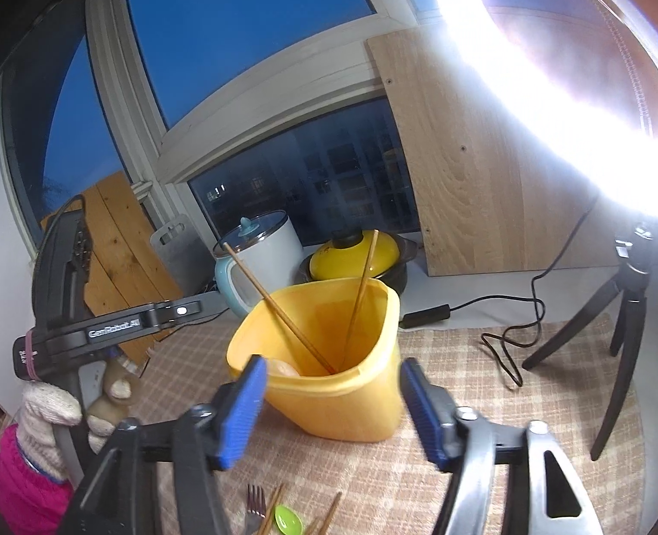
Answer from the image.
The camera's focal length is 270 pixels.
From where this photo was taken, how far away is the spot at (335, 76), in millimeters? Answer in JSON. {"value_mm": 356}
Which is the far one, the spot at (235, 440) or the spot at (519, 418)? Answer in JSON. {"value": "spot at (519, 418)"}
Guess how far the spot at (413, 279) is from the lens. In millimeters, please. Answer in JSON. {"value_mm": 447}
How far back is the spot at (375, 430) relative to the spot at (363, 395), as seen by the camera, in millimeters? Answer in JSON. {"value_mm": 39}
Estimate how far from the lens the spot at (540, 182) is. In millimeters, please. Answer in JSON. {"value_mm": 284}
